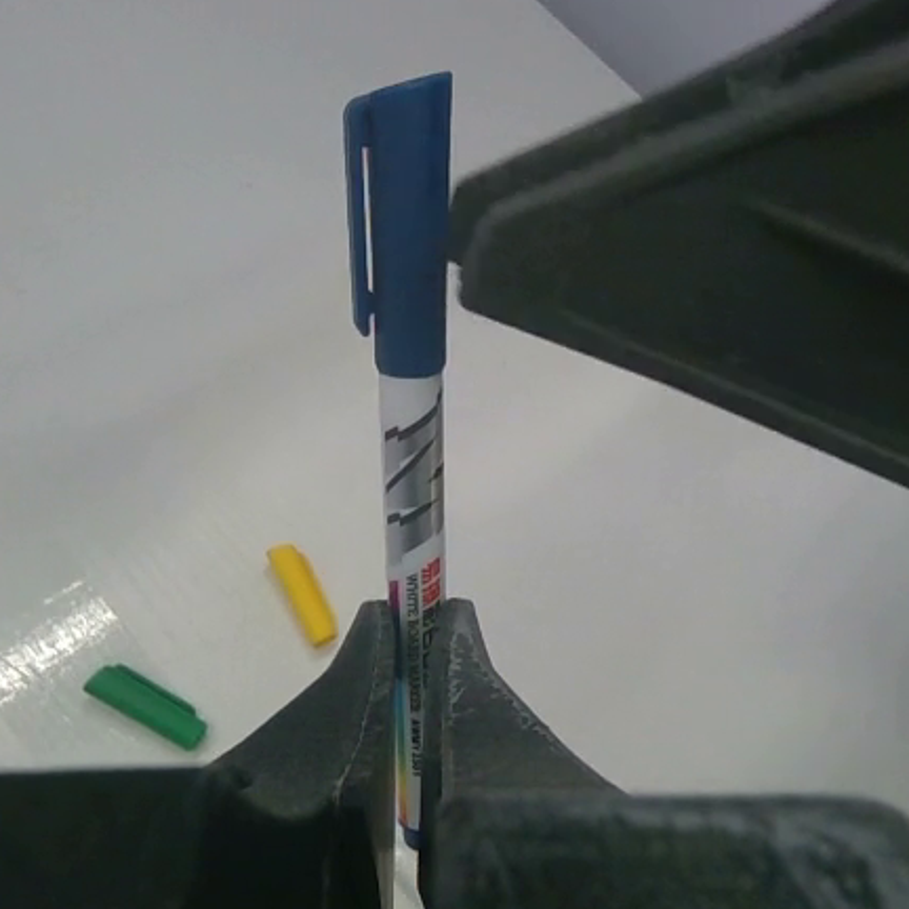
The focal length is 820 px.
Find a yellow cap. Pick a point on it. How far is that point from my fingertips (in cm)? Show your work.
Where the fingertips would meet: pixel (421, 618), depth ≈ 14.8 cm
Yellow cap: pixel (291, 567), depth ≈ 31.7 cm
Ahead = object depth - fingertip depth = 31.7 - 14.8 = 16.9 cm
Right of the fingertips ≈ -6.0 cm
Down from the fingertips ≈ 0.9 cm
Straight-line distance = √(ahead² + right² + down²) = √(16.9² + (-6.0)² + 0.9²) = 18.0 cm
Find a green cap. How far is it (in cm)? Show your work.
Pixel: (116, 684)
Edge pixels: (96, 673), (203, 736)
Span in the image = √((203 - 96)² + (736 - 673)²) = 124 px
True span ≈ 4.2 cm
Distance = focal length · true span / span in the image = 820 · 4.2 / 124 = 27.8 cm
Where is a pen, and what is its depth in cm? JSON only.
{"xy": [398, 127], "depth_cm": 10.5}
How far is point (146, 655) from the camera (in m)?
0.291
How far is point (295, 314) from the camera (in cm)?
39.2
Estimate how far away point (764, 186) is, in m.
0.094
